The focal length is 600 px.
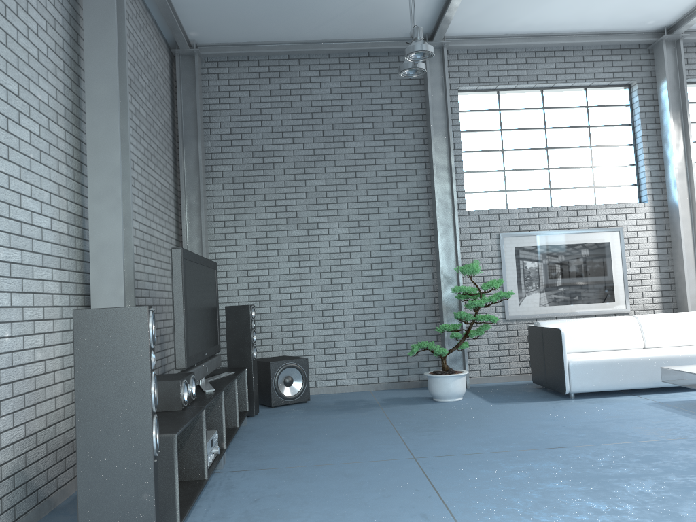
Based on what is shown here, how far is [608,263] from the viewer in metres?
7.09

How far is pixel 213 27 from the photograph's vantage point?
6395 mm

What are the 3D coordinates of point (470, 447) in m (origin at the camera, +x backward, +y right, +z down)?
(-4.04, 0.82, 1.25)

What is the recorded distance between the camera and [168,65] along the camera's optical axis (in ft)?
21.8

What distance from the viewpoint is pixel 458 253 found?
6.70 metres

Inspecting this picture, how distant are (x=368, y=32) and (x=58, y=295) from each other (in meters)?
4.66

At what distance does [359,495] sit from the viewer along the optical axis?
3169 mm

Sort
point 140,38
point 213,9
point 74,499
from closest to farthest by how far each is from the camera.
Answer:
point 74,499
point 140,38
point 213,9

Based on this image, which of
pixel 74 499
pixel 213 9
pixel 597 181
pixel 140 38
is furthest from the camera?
pixel 597 181

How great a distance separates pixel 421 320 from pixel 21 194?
4715mm

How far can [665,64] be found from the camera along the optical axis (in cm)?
701

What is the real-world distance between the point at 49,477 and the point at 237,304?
12.1 ft

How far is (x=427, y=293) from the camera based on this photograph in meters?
6.96

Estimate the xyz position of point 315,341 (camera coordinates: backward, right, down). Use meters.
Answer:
(-6.84, -0.37, 0.91)

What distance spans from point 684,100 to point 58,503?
7.37 meters

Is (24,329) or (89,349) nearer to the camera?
(89,349)

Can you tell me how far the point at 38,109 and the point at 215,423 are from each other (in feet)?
7.08

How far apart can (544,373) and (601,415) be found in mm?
1254

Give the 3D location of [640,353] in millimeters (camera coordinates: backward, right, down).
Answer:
(-5670, 2753, 873)

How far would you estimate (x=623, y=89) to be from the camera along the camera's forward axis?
748 cm

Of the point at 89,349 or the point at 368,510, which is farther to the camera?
the point at 368,510

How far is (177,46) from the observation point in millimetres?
6649

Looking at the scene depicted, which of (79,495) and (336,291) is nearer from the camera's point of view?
(79,495)
